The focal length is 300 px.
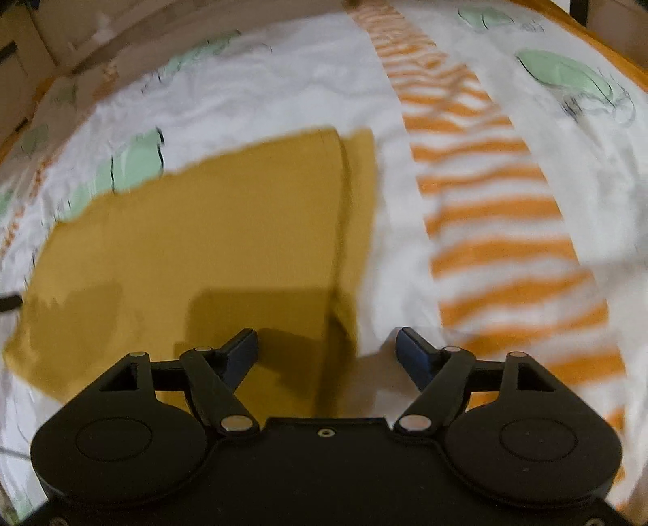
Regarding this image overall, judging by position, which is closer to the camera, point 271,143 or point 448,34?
point 271,143

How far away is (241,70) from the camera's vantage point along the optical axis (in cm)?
38.5

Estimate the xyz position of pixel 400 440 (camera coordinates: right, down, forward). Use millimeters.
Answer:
(15, 35, 52)

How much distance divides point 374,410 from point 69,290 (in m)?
0.312

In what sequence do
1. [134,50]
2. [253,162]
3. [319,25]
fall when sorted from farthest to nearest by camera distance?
[134,50], [319,25], [253,162]

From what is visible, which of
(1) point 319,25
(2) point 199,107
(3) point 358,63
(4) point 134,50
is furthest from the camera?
(4) point 134,50

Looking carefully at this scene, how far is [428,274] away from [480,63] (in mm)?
302

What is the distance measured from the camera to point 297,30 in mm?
459

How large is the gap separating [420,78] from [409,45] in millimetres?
115

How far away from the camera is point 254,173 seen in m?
0.232

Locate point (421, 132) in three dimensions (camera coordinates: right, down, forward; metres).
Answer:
(0.077, -0.109, 0.222)

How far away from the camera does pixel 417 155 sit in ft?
0.692

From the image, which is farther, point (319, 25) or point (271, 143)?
point (319, 25)

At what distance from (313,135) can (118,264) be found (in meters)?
0.206

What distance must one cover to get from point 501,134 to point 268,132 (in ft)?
0.695

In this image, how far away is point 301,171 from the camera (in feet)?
0.723

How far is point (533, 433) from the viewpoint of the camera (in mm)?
45

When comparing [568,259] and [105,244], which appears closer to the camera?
[568,259]

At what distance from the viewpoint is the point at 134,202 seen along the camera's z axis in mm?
264

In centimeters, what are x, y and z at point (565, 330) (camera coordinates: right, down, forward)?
(12.4, 3.4, 11.8)

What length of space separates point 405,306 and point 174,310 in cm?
14.3

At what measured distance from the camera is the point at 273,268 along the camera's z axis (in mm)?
179

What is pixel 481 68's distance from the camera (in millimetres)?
263
